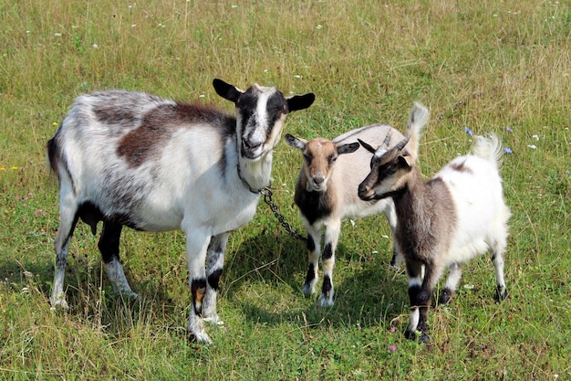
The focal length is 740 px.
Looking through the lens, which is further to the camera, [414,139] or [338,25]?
[338,25]

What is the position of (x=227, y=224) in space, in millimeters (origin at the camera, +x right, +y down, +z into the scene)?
(-418, 243, 5367)

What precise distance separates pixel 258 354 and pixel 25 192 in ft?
11.1

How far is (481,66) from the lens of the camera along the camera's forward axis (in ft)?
30.7

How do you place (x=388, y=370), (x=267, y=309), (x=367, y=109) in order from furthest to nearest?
(x=367, y=109), (x=267, y=309), (x=388, y=370)

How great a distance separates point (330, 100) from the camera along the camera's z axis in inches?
351

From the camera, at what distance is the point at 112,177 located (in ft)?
18.3

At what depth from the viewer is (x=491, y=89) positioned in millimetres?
8734

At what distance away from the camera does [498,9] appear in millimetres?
10781

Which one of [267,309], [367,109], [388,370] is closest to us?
[388,370]

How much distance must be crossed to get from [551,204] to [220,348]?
3605 mm

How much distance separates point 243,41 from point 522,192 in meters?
4.35

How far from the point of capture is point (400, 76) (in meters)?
9.16

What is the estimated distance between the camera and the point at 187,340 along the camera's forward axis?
5.46 meters

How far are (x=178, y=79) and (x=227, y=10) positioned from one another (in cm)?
202

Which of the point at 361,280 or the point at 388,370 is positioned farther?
the point at 361,280

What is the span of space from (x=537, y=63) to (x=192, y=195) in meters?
5.45

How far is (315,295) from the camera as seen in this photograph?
6.29 meters

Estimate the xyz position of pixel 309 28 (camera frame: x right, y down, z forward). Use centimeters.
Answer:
(33, -217, 1002)

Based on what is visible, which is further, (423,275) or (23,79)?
(23,79)

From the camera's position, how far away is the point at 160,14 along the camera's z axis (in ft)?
34.6

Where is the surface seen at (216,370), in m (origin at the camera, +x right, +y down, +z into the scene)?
(-0.47, 1.22, 5.04)

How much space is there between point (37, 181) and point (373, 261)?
11.3ft
